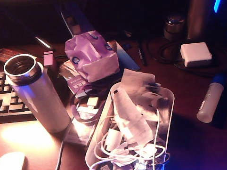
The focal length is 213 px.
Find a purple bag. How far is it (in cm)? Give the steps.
Location: (91, 54)
Edges: (77, 35), (106, 76)
Apparent span = √((106 - 77)² + (76 - 35)²) = 50 px
Actual span ≈ 14.1 cm
Distance from the camera = focal length · actual span / apparent span = 213 · 14.1 / 50 = 60.1 cm
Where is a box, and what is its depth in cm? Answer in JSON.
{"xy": [171, 101], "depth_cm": 48.8}
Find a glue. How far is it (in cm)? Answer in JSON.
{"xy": [209, 101], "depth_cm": 54.1}
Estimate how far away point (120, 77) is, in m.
0.62
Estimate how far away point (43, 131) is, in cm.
53.3
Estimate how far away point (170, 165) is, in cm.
48.3
